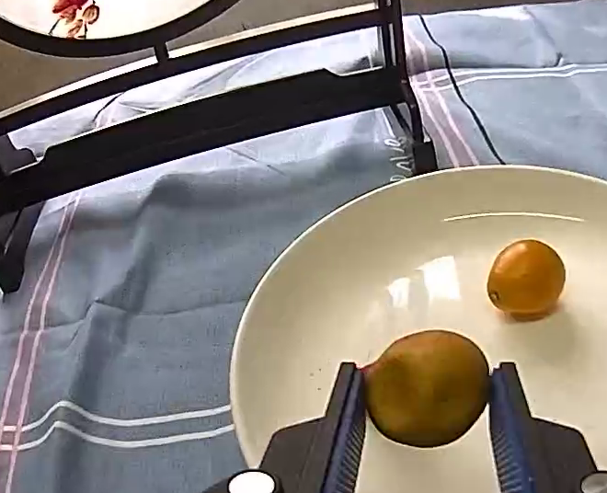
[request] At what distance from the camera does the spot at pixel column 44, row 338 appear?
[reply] 34.8 cm or so.
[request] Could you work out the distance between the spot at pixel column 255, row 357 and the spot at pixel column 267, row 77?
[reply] They're about 36.0 cm apart.
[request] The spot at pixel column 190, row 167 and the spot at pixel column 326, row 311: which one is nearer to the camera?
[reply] The spot at pixel column 326, row 311 is closer.
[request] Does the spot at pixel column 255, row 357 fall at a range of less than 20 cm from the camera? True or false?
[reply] false
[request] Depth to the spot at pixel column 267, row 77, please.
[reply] Close to 55.0 cm.
